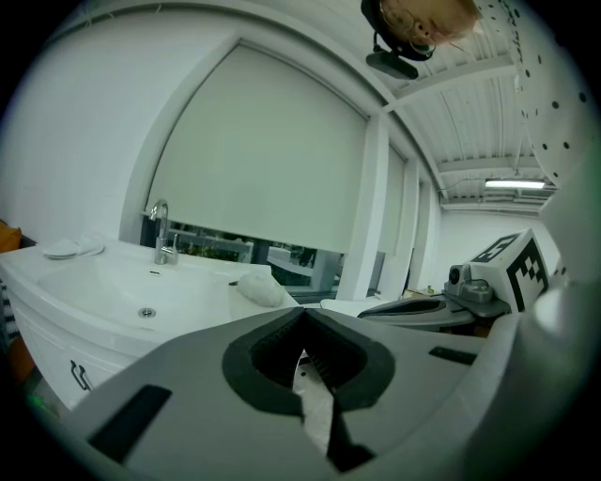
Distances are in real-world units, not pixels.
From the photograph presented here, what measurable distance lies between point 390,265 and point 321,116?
2.029 meters

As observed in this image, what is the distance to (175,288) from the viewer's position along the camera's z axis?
378mm

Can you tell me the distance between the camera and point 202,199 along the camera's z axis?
69.6 cm

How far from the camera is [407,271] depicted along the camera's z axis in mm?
1704

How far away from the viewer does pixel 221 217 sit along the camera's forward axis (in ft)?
2.499

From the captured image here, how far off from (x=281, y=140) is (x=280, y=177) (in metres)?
0.274

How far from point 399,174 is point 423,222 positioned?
1.145m

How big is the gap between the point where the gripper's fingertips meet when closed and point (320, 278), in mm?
1555

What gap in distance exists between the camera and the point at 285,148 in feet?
2.940

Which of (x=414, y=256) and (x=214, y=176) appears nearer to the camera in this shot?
(x=214, y=176)

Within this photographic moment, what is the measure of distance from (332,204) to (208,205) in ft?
2.975

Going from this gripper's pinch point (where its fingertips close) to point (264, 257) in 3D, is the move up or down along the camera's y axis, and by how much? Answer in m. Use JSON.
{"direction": "down", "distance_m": 0.080}

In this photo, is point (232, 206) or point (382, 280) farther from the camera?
point (382, 280)

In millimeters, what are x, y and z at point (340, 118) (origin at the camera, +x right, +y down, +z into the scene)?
(372, -1155, 1097)

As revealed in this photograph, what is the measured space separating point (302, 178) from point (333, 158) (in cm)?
38.1

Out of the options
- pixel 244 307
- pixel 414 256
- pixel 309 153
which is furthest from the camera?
pixel 414 256

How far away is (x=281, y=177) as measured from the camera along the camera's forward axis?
908mm

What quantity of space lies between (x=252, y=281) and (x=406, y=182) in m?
2.423

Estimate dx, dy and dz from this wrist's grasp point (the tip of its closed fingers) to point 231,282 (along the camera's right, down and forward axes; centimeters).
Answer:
(-29.3, 12.3, 41.9)

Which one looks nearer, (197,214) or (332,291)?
(197,214)

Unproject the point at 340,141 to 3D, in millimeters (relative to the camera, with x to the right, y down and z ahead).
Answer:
(354, -893, 1123)

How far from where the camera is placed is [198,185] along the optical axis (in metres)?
0.675

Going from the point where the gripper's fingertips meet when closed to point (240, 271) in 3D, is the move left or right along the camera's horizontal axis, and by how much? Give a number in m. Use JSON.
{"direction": "left", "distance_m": 0.298}

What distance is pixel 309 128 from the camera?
96.0cm

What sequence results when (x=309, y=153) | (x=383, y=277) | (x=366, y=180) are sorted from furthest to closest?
(x=383, y=277)
(x=366, y=180)
(x=309, y=153)

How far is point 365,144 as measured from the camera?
51.27 inches

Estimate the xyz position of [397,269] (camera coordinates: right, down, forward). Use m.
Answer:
(1.363, 0.430, 1.769)
